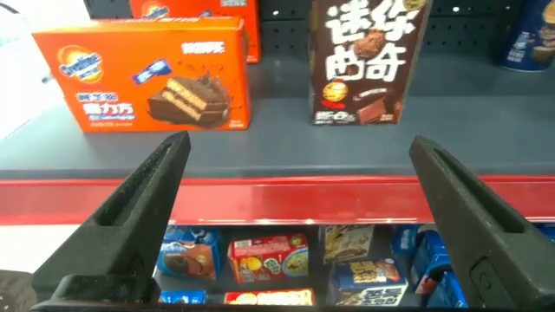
Which way must the brown box at <367, 33> move to reach the orange box at <149, 74>, left or right?
Answer: Left
Does the width of the orange box at <149, 74> fall short of 3 inches? Write 1 for yes and 0 for no.
Answer: 0
